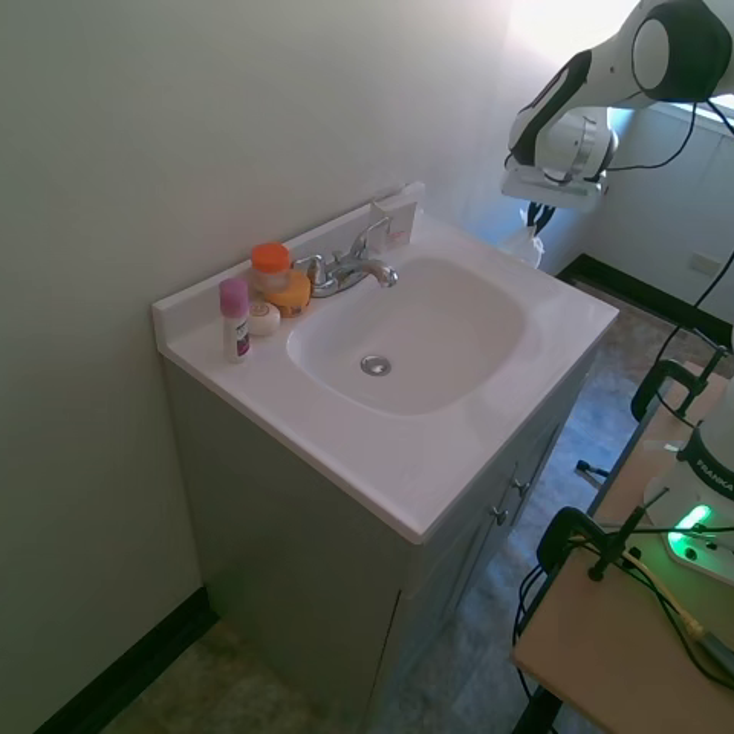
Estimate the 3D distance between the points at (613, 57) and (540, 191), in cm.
39.3
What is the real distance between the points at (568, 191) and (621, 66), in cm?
39.3
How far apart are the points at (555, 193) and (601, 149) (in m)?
0.201
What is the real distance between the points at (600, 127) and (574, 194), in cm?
20.4
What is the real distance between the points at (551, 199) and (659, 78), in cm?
43.3
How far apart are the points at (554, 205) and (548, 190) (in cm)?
4.4
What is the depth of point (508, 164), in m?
1.185
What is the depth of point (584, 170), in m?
1.034
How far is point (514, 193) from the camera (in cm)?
121.7
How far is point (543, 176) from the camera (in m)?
1.177
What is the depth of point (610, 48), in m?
0.830
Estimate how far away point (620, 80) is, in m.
0.821
